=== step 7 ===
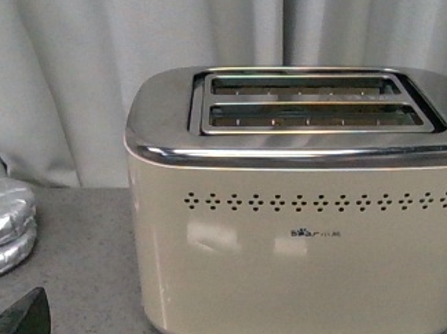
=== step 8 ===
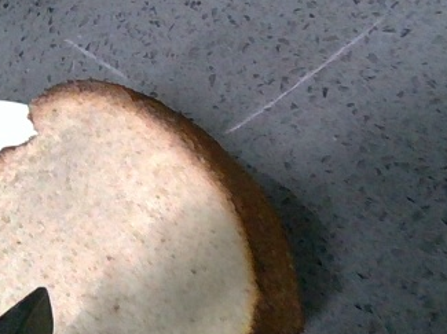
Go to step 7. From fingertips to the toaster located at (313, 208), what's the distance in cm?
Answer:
24.2
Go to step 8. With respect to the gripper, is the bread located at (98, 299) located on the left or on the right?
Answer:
left
